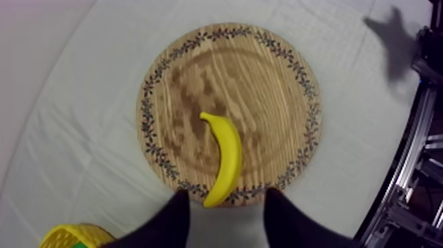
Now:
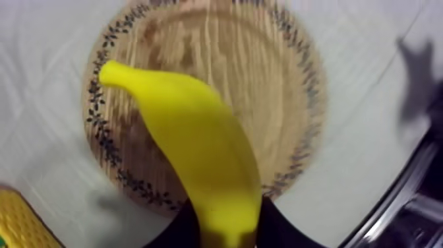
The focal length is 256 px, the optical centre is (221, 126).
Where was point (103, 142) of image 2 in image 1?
[162, 164]
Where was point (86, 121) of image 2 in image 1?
[146, 152]
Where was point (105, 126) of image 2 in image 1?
[161, 152]
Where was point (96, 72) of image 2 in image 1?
[144, 115]
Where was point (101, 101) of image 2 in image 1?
[154, 134]
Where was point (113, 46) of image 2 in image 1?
[151, 94]
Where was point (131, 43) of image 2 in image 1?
[164, 88]
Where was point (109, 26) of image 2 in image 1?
[145, 81]
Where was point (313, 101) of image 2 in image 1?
[307, 89]
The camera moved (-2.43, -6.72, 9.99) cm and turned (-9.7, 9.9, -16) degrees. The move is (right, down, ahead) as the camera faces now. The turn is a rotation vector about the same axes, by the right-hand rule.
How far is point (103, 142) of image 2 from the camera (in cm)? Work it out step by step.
Match in image 1: (162, 164)
Lens distortion: too large to triangulate
Depth: about 31.1 cm
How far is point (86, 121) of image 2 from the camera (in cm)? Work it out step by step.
Match in image 1: (146, 152)
Lens distortion: too large to triangulate
Depth: about 30.8 cm
